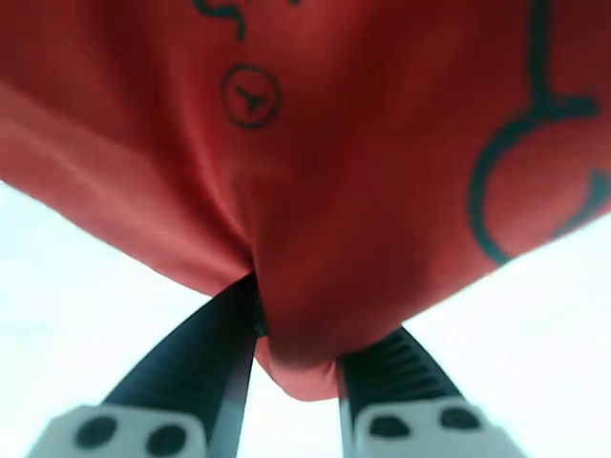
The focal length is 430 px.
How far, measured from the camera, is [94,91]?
119 millimetres

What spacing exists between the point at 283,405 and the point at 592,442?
0.382 feet

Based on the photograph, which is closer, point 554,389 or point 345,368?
point 345,368

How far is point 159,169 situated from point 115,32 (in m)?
0.037

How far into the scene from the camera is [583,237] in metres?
0.123

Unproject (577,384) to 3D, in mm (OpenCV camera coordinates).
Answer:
(90, 53, 147)

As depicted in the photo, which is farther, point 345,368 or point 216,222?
point 216,222

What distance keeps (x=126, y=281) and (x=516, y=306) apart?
130mm

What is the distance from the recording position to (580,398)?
15.0 centimetres

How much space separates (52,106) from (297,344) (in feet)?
0.314

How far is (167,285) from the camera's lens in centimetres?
14.9

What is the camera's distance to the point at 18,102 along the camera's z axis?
121mm

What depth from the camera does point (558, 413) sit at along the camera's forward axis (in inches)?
6.08

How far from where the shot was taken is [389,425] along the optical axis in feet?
0.251

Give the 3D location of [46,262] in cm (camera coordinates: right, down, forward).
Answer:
(-9.4, 1.2, 15.2)

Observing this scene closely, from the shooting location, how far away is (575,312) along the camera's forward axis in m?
0.135

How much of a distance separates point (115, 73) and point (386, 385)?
0.105 m

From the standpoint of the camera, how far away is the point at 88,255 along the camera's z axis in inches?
5.82

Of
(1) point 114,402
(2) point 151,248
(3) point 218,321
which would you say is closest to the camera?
(1) point 114,402

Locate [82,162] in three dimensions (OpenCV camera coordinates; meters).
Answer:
(-0.068, -0.020, 0.127)

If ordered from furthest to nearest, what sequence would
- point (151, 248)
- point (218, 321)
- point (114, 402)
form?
point (151, 248) → point (218, 321) → point (114, 402)

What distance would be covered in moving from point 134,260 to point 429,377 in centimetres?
10.4

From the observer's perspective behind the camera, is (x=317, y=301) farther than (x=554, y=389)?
No
